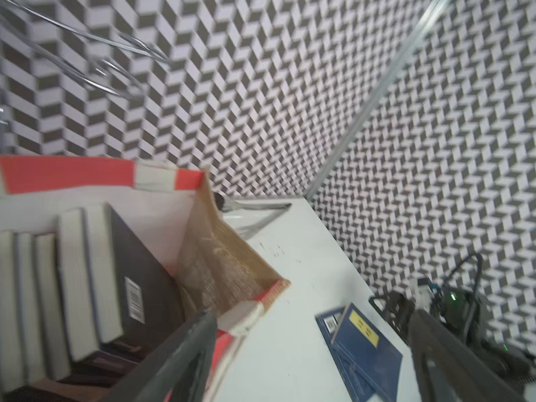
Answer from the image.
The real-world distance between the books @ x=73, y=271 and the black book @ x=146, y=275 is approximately 8.4 centimeters.
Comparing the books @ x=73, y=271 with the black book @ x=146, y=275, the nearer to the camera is the books.
